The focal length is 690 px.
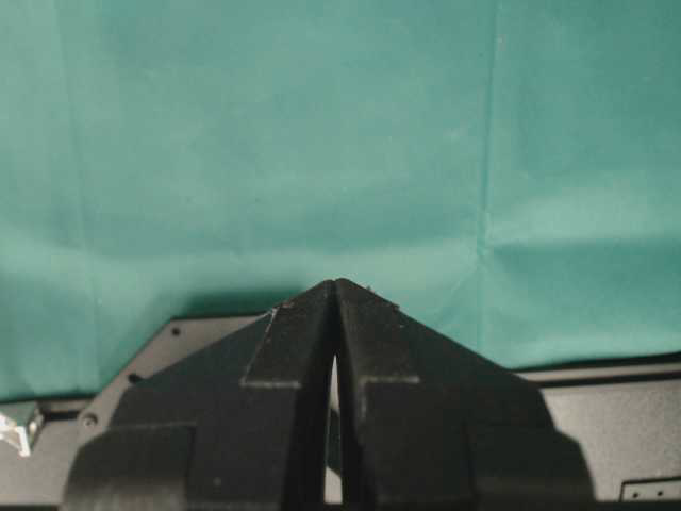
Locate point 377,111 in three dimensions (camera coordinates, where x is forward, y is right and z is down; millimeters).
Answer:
(331, 20, -74)

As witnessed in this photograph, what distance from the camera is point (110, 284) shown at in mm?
350

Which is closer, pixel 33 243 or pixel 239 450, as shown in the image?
pixel 239 450

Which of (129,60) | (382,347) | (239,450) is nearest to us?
(239,450)

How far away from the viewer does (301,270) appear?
1.171 ft

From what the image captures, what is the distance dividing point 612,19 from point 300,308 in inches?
10.76

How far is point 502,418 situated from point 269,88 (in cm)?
26.7

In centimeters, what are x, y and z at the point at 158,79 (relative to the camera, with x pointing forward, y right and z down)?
(31.7, -8.2, -8.5)

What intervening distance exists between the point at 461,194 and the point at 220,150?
0.399 feet

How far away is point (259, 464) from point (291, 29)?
27.3 cm

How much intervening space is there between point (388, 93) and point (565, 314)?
15.5cm

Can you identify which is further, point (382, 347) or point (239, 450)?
point (382, 347)

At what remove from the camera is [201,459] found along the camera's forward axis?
74mm

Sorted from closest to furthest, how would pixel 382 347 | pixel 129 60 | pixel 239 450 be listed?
pixel 239 450, pixel 382 347, pixel 129 60

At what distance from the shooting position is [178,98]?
321 millimetres

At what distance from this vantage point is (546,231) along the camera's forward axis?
36.0 cm

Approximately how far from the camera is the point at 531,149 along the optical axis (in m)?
0.343

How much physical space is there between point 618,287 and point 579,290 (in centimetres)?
2.2

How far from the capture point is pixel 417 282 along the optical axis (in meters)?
0.364

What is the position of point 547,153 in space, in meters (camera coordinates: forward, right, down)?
(0.345, 0.105, -0.056)

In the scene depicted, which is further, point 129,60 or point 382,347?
point 129,60

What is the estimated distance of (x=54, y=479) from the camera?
389 millimetres

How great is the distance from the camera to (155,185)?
0.334 meters
